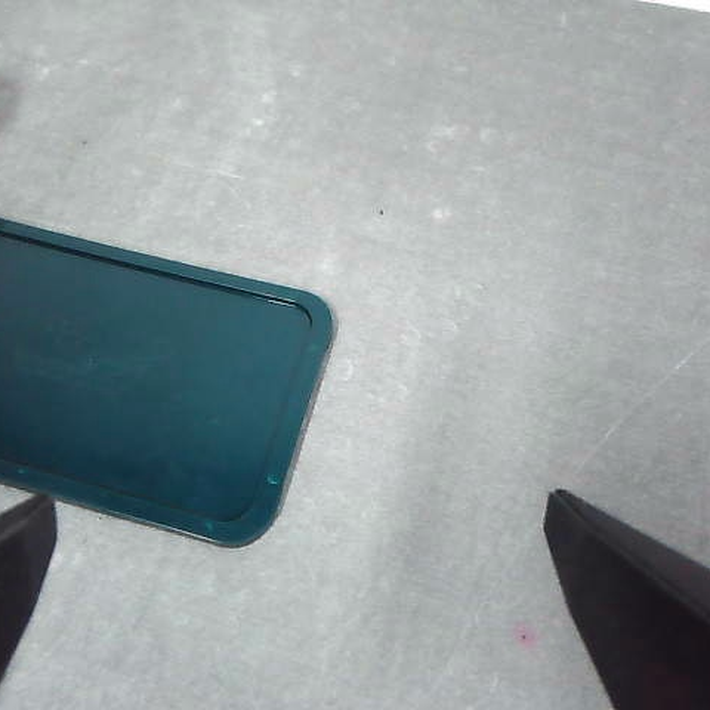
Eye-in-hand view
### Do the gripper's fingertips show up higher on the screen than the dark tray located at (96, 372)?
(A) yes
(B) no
B

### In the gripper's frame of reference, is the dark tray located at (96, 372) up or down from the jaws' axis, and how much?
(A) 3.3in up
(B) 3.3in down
B

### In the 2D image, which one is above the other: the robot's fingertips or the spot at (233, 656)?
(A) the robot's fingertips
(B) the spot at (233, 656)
A

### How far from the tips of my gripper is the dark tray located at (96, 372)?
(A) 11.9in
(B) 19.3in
A

